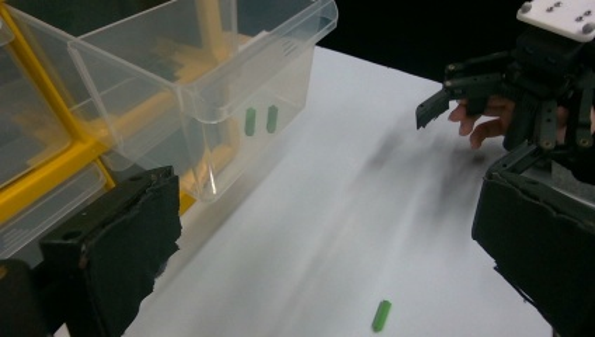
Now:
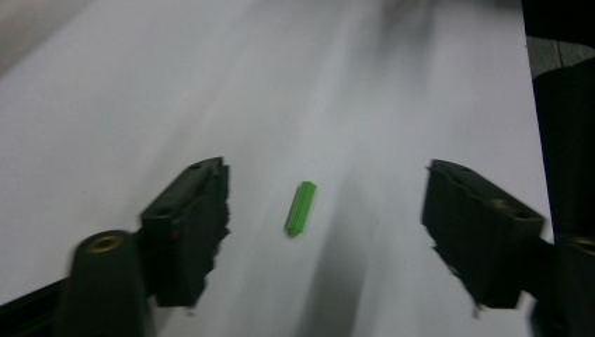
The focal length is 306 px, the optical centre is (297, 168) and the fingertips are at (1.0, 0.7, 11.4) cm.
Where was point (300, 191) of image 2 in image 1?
[381, 305]
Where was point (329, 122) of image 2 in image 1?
[401, 264]
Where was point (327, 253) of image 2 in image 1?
out of view
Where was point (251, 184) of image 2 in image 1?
[354, 296]
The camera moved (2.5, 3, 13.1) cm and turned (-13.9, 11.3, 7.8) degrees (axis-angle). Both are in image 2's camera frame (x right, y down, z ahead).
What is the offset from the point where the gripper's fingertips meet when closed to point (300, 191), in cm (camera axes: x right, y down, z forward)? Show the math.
Same point in image 1: (381, 305)
Lens distortion: small
Without the rotation = (381, 305) rotated by (13.9, -11.3, -7.8) degrees = (326, 213)
Parallax in x = 326 - 300 = 26 px
Pixels from centre = 326 - 297 = 29 px
Depth = (focal length * move right - pixels from centre * move ahead) / parallax = (306 * 2.5 - 29 * 13.1) / 26 = (765 - 379.9) / 26 = 385.1 / 26 = 14.8 cm
Right of the camera = (x - centre x) * depth / focal length = (300 - 297) * 14.8 / 306 = 0.1 cm
Down from the camera = (y - centre y) * depth / focal length = (191 - 168) * 14.8 / 306 = 1.1 cm
Offset = (right, down, depth) - fingertips = (0.1, 1.1, 14.8) - (1.0, 0.7, 11.4) = (-0.9, 0.4, 3.4) cm
Would the fingertips close on that exact spot? no
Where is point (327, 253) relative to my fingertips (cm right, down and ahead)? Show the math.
Same point in image 1: out of view, so can't triangulate
Estimated depth ≈ 13.2 cm
Right of the camera = (x - centre x) * depth / focal length = (327 - 297) * 13.2 / 306 = 1.3 cm
Down from the camera = (y - centre y) * depth / focal length = (253 - 168) * 13.2 / 306 = 3.7 cm
Offset = (right, down, depth) - fingertips = (1.3, 3.7, 13.2) - (1.0, 0.7, 11.4) = (0.3, 3.0, 1.8) cm
Would the fingertips close on that exact spot? no
